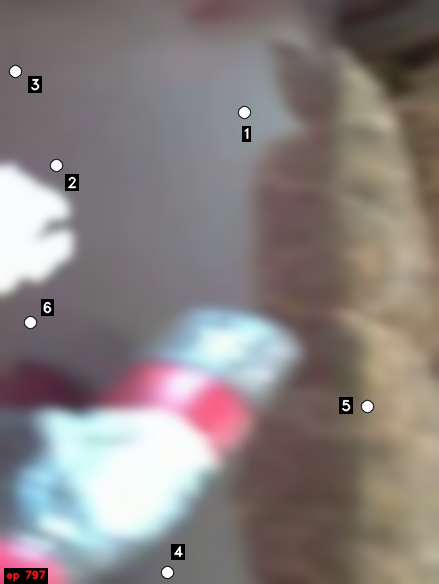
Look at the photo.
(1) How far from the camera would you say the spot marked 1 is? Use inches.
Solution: The spot marked 1 sits about 25.6 inches away.
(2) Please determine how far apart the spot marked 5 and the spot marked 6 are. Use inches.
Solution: Around 33.3 inches.
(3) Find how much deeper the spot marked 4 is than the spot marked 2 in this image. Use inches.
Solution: The spot marked 4 sits 3.1 inches further back.
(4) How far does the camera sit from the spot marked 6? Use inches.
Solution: 13.7 inches or so.
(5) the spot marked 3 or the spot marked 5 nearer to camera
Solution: The spot marked 3 sits closer.
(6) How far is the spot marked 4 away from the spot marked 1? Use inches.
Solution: About 15.7 inches apart.
